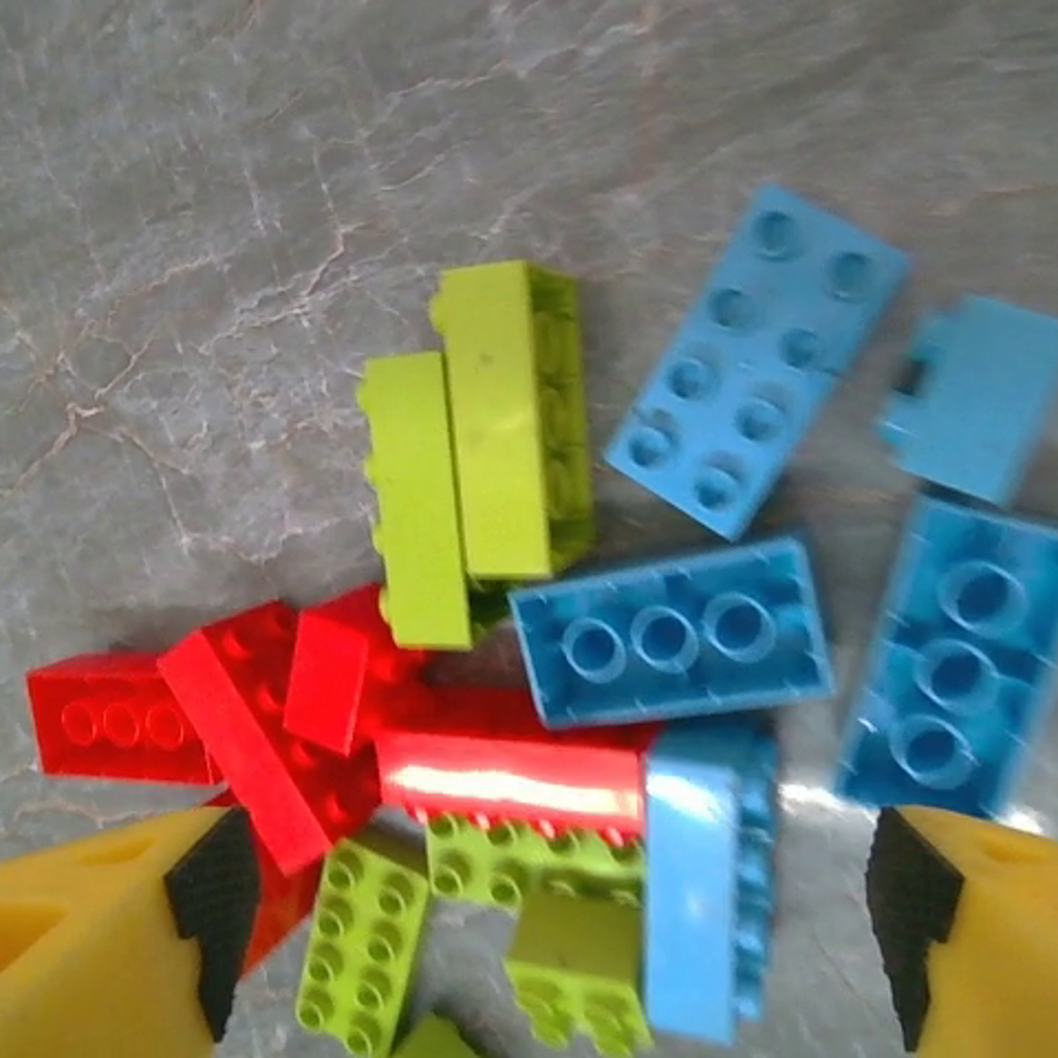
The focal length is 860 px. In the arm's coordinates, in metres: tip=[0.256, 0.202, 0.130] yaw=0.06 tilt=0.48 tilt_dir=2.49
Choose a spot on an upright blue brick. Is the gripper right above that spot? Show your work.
Upright blue brick: pixel (699, 880)
Going straight down, the gripper lands at: (724, 632)
Error right in the image ≈ -0.002 m
Error up in the image ≈ -0.051 m
Image right, in the arm's axes = (cos(yaw), sin(yaw)) = (cos(0.06), sin(0.06)) = (0.998, 0.060)
Image up, in the arm's axes = (-sin(yaw), cos(yaw)) = (-0.060, 0.998)
Move = error right × image right + error up × image up = -0.002 × (0.998, 0.060) + (-0.051) × (-0.060, 0.998) = (0.001, -0.051) m
Target = tip + move = (0.256, 0.202) + (0.001, -0.051) = (0.257, 0.151) m
Distance to move = √(0.001² + (-0.051)²) = 0.051 m
Lined up (within 0.02 m)? 0.051 ≥ 0.02, so no
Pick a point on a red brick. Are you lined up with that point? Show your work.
Red brick: pixel (516, 776)
Going straight down, the gripper lands at: (724, 632)
Error right in the image ≈ -0.043 m
Error up in the image ≈ -0.034 m
Image right, in the arm's axes = (cos(yaw), sin(yaw)) = (cos(0.06), sin(0.06)) = (0.998, 0.060)
Image up, in the arm's axes = (-sin(yaw), cos(yaw)) = (-0.060, 0.998)
Move = error right × image right + error up × image up = -0.043 × (0.998, 0.060) + (-0.034) × (-0.060, 0.998) = (-0.041, -0.037) m
Target = tip + move = (0.256, 0.202) + (-0.041, -0.037) = (0.215, 0.165) m
Distance to move = √((-0.041)² + (-0.037)²) = 0.055 m
Lined up (within 0.02 m)? 0.055 ≥ 0.02, so no
